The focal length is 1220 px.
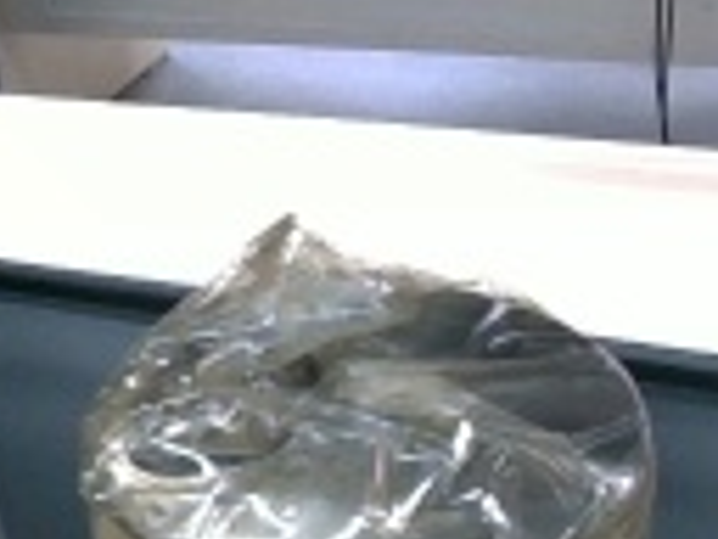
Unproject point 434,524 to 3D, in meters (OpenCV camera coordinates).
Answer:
(0.008, 0.026, 0.121)

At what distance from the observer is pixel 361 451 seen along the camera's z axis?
130 millimetres

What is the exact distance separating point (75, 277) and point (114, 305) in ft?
0.060

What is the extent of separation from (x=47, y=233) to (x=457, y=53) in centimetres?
124.7

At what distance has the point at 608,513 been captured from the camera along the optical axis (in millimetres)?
123

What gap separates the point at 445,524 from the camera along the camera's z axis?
121 mm

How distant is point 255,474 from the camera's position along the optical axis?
0.420 feet

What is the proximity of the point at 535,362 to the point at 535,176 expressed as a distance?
13.49 inches

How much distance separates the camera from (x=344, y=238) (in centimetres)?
44.6

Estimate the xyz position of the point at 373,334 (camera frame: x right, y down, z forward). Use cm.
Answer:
(0.2, 0.8, 14.6)

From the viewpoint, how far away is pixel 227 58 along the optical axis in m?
1.762

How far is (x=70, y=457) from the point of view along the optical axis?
0.326 metres

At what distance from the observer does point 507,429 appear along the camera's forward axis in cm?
13.3

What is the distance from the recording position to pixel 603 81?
1.618 meters

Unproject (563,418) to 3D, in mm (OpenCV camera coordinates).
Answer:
(22, 17, 135)
